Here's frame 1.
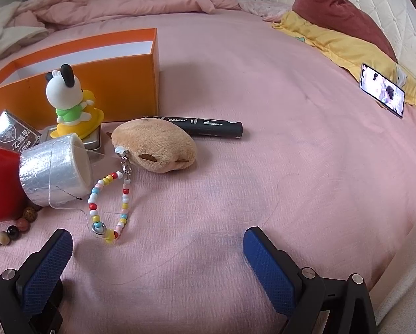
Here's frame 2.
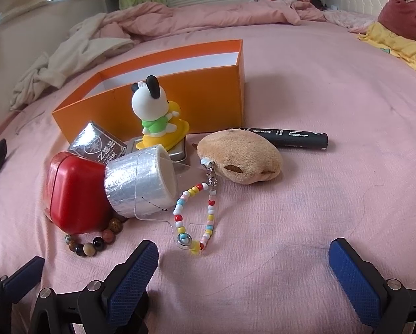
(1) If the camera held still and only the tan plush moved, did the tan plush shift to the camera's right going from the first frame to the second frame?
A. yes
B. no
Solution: A
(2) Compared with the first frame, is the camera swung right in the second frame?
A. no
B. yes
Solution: A
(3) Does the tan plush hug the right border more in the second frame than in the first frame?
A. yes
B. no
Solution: A
